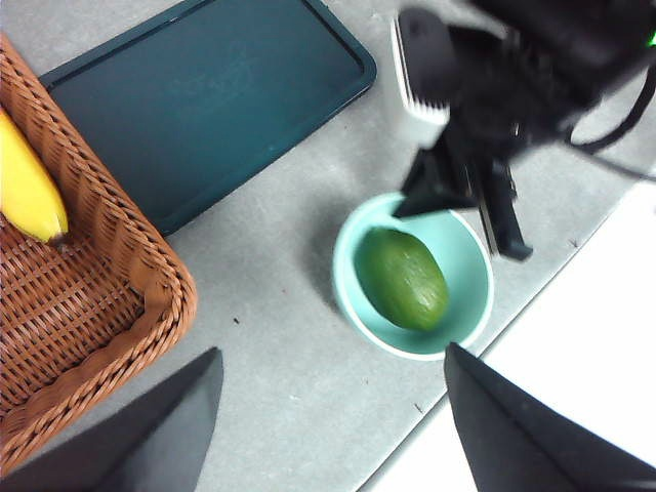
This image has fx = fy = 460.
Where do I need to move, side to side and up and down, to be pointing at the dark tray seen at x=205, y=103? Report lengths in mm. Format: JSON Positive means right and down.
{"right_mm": -113, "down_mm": -46}
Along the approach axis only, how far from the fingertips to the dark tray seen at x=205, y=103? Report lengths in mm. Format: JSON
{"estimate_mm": 315}
